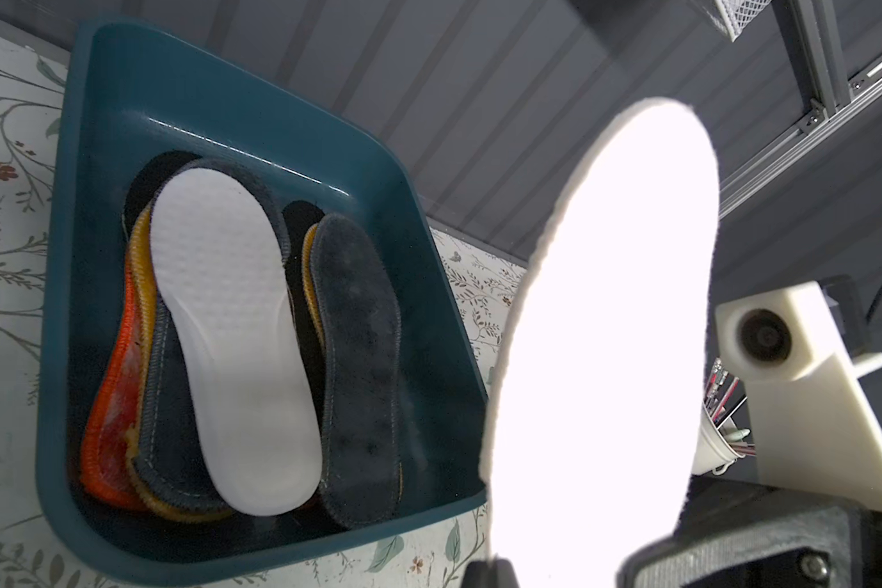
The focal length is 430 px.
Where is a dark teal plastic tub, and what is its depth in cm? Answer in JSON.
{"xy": [156, 95], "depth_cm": 32.8}
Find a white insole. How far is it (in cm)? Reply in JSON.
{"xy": [216, 253], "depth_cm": 26.3}
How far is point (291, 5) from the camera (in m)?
0.367
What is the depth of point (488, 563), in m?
0.089
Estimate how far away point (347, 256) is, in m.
0.362
